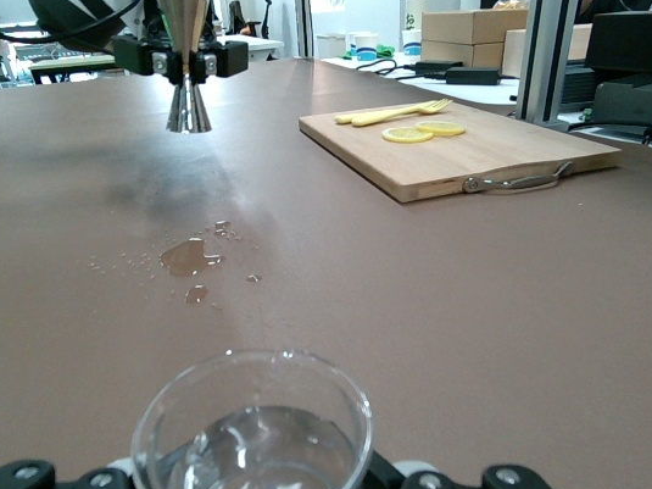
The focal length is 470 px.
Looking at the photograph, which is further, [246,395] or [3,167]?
[3,167]

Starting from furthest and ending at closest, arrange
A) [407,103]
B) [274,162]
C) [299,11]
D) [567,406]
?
[299,11], [407,103], [274,162], [567,406]

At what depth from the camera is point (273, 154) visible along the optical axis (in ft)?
1.887

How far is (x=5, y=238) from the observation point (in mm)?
390

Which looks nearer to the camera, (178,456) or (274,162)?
(178,456)

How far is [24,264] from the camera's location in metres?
0.345

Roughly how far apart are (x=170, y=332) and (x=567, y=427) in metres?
0.199

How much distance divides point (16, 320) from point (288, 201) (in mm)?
233

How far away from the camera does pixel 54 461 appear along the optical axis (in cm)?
18.3

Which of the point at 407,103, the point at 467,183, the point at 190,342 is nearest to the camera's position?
the point at 190,342

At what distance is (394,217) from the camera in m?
0.387

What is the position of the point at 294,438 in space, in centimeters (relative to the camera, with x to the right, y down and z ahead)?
(-1.1, 6.5, 15.4)

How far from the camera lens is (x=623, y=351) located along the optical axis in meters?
0.227

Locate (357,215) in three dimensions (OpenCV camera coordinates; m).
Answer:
(0.026, -0.024, 0.394)

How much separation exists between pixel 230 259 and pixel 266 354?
16.0cm

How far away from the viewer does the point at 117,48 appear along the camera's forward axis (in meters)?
0.444

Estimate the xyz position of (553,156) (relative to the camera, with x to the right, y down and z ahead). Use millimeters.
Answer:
(216, -83, 454)

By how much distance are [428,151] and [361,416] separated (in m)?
0.371

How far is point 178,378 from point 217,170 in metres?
0.391

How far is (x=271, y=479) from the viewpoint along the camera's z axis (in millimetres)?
147

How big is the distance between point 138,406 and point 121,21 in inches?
15.46

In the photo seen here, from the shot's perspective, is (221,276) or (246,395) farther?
(221,276)

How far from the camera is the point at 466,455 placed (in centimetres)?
17.8
